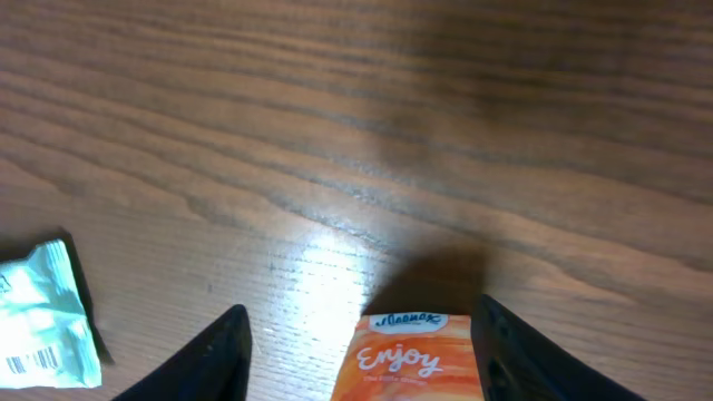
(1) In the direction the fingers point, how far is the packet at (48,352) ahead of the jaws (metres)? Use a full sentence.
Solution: In the pointing direction, the distance still to close between the jaws and the packet at (48,352) is 0.070 metres.
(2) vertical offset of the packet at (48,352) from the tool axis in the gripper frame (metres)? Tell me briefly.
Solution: Shift 0.087 metres down.
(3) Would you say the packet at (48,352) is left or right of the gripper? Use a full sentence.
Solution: To center on the packet at (48,352), the arm must translate left.
